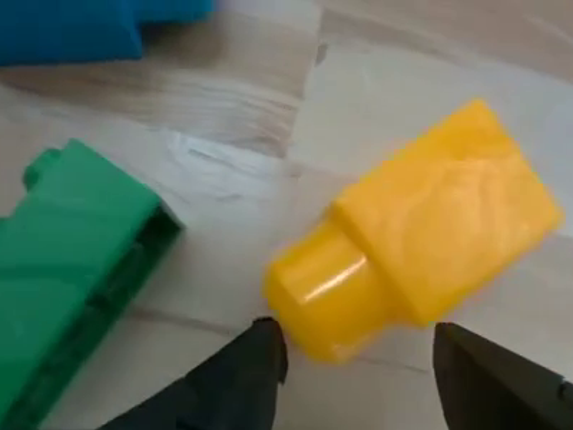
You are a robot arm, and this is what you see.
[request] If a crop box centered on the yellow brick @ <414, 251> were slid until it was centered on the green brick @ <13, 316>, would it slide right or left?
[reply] left
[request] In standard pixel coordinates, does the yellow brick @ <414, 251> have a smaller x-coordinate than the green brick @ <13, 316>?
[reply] no
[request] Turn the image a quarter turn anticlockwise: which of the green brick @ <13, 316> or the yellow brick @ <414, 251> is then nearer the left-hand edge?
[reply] the yellow brick
